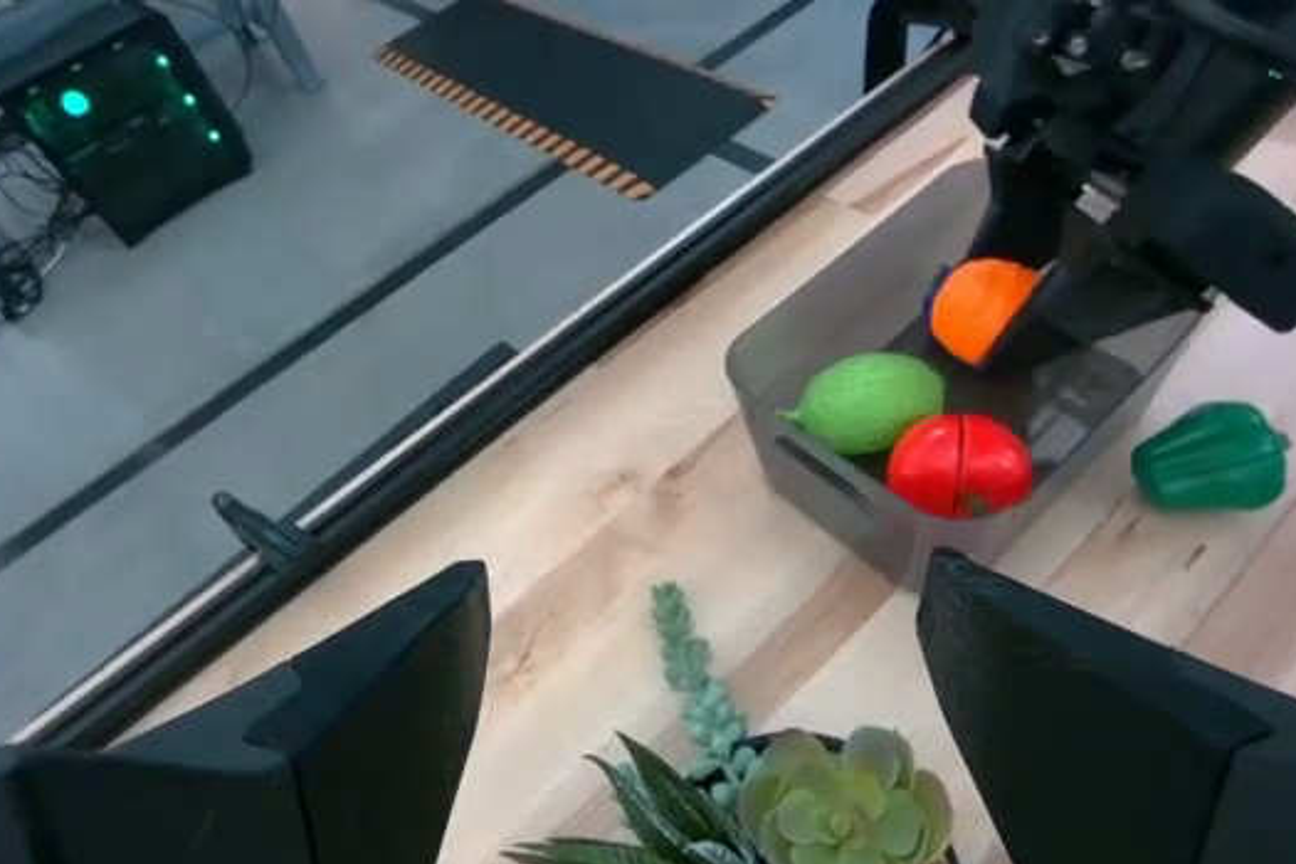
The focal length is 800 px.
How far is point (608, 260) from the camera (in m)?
1.891
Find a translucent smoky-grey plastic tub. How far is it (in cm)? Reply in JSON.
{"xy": [850, 312], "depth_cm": 41.2}
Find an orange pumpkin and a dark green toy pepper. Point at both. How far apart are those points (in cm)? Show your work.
Orange pumpkin: pixel (988, 287), depth ≈ 36.4 cm
Dark green toy pepper: pixel (1213, 460), depth ≈ 33.4 cm
Difference in the image plane ≈ 11.4 cm
Depth difference = 36.4 - 33.4 = 3.0 cm
Straight-line distance = √(difference in the image plane² + depth difference²) = √(11.4² + 3.0²) = 11.8 cm
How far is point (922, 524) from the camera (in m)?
0.303
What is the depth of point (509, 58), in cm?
263.5
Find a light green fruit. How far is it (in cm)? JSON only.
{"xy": [872, 393], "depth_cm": 38.3}
